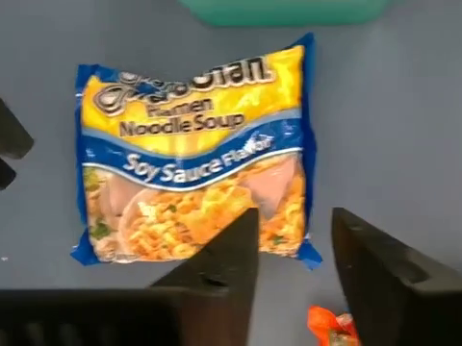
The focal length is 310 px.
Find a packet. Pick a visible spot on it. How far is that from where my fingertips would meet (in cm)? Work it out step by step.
Where the fingertips would meet: at (301, 224), depth ≈ 10.9 cm
Packet: at (197, 153), depth ≈ 15.8 cm
Ahead = object depth - fingertip depth = 15.8 - 10.9 = 4.9 cm
Right of the fingertips ≈ -4.7 cm
Down from the fingertips ≈ -2.8 cm
Total distance = √(ahead² + right² + down²) = √(4.9² + (-4.7)² + (-2.8)²) = 7.3 cm
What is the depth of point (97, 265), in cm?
20.3
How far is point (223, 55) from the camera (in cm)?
18.7
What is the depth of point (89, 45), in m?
0.200
